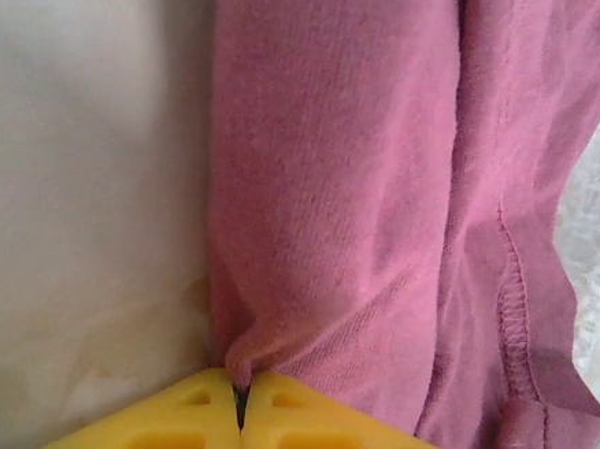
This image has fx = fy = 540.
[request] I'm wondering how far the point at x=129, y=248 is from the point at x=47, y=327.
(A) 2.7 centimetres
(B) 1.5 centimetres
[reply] (B)
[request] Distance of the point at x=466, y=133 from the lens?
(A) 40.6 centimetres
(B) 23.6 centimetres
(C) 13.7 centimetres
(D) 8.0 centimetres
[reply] (C)
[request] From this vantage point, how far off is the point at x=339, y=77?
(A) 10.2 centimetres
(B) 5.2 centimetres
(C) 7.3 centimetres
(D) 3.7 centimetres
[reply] (C)
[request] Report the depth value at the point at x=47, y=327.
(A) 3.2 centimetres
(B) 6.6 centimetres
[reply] (B)
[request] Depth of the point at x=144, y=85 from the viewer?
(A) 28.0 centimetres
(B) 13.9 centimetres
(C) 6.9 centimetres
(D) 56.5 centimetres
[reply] (C)
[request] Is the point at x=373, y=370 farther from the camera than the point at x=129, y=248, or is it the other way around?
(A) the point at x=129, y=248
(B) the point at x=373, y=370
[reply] (B)
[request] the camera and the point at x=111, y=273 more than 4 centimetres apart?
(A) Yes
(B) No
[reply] (A)
